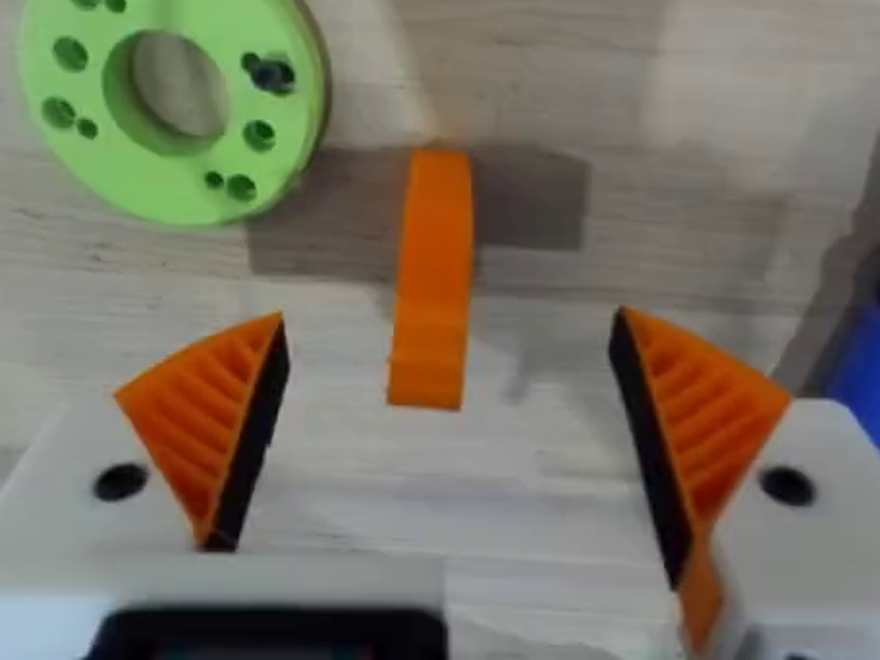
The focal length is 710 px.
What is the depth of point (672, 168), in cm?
24.0
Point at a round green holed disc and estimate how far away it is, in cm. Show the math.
Location: (190, 180)
Edges: (27, 95), (327, 95)
Apparent size = 327 − 27 = 300 px
True size ≈ 8.9 cm
Distance from the camera = focal length × true size ÷ apparent size = 710 × 8.9 ÷ 300 = 21.1 cm
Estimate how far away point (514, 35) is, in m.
0.219
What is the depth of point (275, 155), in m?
0.219
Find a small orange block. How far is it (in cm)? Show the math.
Location: (439, 232)
Edges: (398, 276), (470, 282)
Apparent size = √((470 − 398)² + (282 − 276)²) = 72 px
True size ≈ 1.9 cm
Distance from the camera = focal length × true size ÷ apparent size = 710 × 1.9 ÷ 72 = 18.7 cm
